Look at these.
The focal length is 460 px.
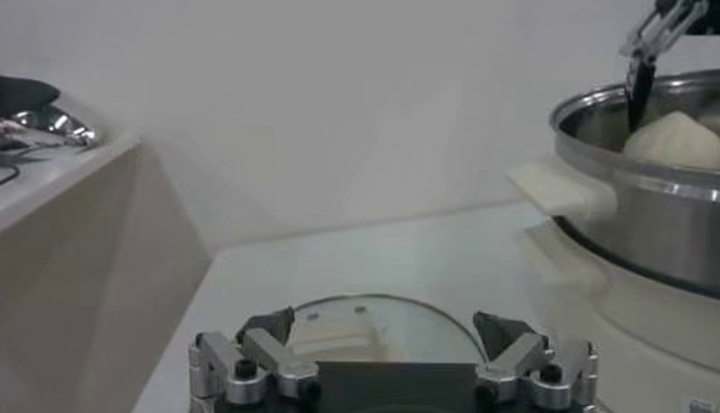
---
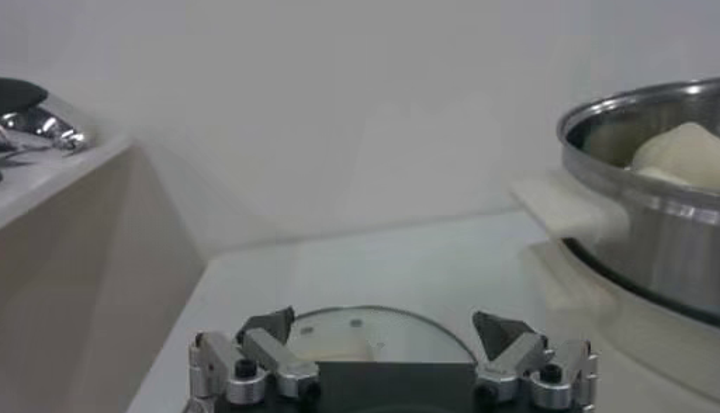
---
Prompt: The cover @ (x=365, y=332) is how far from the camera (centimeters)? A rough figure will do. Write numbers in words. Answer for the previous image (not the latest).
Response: Forty-two centimetres.

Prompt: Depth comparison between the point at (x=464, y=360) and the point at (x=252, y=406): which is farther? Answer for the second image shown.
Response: The point at (x=464, y=360).

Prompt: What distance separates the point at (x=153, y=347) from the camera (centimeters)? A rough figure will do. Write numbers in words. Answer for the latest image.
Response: Eighty-two centimetres.

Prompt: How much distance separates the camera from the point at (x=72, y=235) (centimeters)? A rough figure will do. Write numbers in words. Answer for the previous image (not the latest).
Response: Seventy-five centimetres.

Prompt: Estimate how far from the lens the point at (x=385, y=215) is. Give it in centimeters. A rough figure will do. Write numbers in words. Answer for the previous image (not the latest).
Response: Seventy-four centimetres.

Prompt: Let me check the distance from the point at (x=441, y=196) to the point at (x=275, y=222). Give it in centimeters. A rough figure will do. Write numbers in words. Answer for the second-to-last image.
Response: Twenty-seven centimetres.

